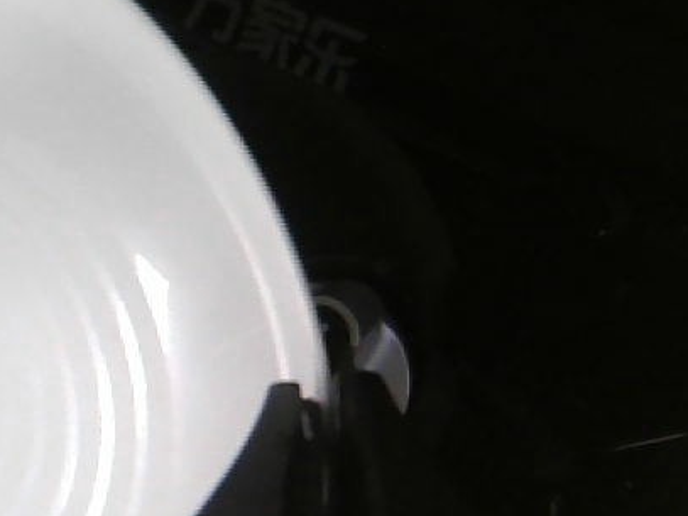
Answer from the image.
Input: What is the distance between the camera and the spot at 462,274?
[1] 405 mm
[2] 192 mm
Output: [2] 192 mm
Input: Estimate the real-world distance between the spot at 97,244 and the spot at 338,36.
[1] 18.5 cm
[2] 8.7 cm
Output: [2] 8.7 cm
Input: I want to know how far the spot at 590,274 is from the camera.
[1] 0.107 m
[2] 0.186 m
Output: [2] 0.186 m
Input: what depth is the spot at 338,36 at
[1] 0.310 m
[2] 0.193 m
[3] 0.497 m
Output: [2] 0.193 m
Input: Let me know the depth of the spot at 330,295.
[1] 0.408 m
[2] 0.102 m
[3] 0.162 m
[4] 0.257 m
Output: [3] 0.162 m
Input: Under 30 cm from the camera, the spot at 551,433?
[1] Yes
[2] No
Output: [1] Yes
